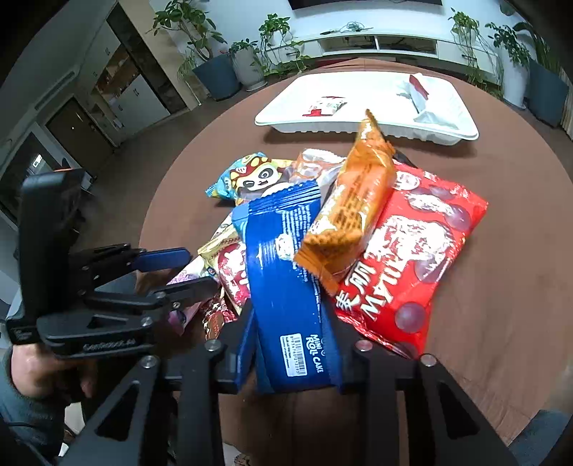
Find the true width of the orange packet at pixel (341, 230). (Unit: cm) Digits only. 2.6
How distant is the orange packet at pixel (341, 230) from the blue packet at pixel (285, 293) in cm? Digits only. 4.0
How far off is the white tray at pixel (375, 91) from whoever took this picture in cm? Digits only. 25.9
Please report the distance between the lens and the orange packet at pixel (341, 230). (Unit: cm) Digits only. 9.5
